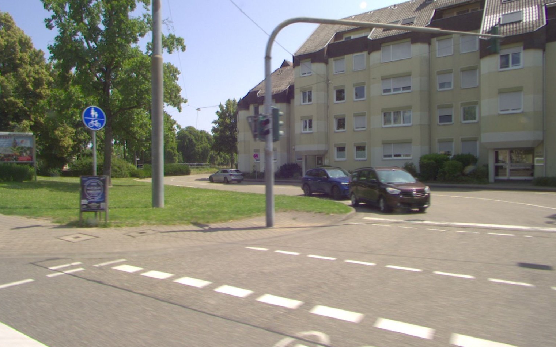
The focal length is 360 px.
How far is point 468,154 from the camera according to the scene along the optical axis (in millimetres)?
27142

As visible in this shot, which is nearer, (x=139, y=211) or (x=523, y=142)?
(x=139, y=211)

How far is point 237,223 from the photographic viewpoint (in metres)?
10.1

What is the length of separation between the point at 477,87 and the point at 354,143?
10.9 metres

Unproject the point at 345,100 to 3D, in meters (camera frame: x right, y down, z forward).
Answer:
(6.50, -6.79, 34.65)

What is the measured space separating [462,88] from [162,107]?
1002 inches

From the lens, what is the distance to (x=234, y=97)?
71.2 meters

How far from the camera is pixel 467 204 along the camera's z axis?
50.7 feet

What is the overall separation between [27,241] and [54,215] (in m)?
2.56

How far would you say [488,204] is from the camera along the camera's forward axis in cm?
1535

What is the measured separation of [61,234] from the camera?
8.23 m

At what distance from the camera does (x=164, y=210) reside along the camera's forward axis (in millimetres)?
11581

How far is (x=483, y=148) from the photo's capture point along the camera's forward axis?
92.5 ft

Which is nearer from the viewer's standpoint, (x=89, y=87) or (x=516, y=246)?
(x=516, y=246)

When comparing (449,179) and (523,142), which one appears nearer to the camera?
(523,142)

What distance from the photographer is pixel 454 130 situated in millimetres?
29288

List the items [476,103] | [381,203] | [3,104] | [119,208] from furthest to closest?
[3,104]
[476,103]
[381,203]
[119,208]

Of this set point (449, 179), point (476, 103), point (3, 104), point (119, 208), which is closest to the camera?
point (119, 208)

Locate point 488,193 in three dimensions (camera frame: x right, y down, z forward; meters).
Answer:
(11.41, 1.05, 19.62)

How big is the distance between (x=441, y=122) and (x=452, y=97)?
2057mm

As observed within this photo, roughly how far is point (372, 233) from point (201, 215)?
16.3ft

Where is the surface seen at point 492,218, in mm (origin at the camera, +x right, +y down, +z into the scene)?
(6828, 1358, 11506)

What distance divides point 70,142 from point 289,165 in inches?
924
